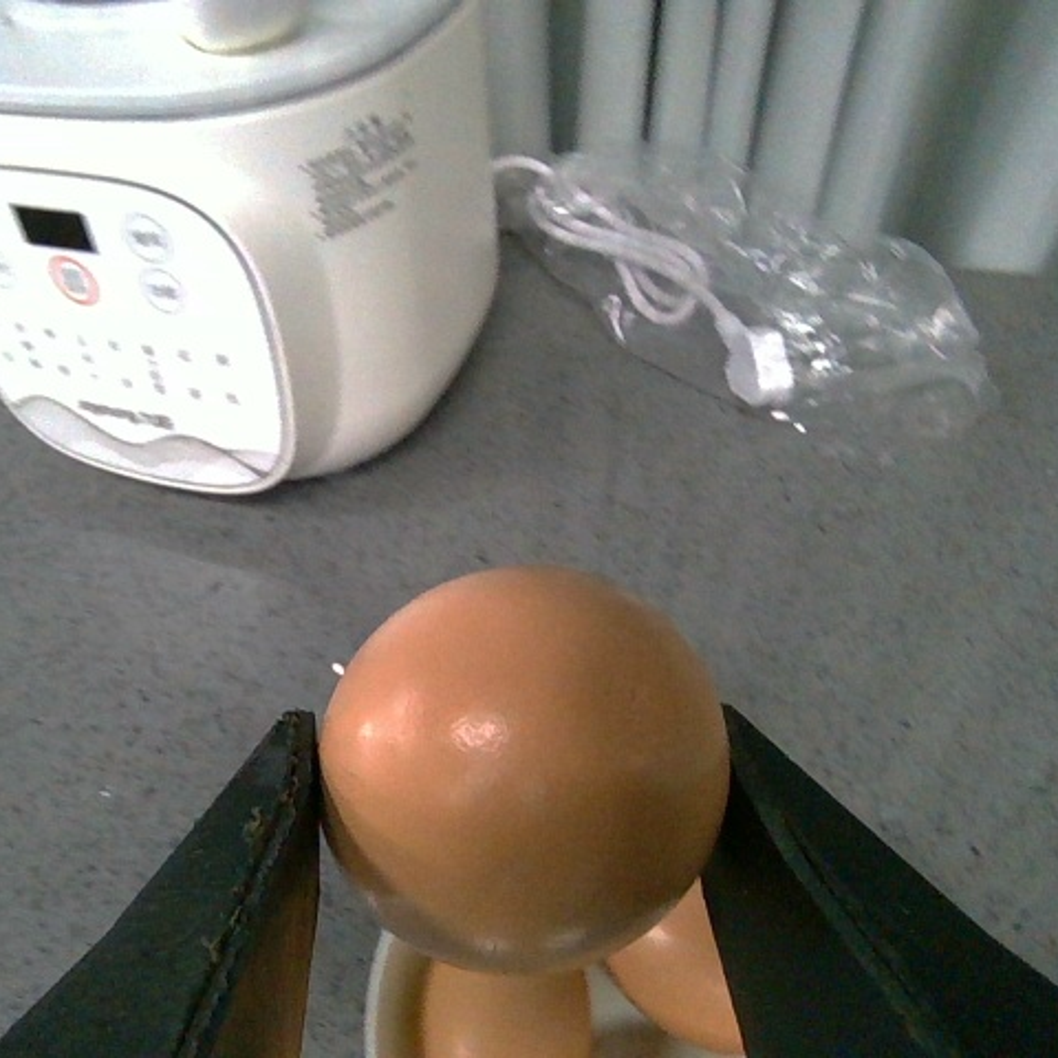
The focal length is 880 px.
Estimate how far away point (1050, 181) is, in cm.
43.5
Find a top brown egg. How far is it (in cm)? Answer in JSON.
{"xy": [525, 737], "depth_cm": 8.1}
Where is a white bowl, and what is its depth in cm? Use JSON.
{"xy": [397, 970], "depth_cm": 20.5}
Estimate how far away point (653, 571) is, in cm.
33.9
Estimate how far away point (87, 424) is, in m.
0.359
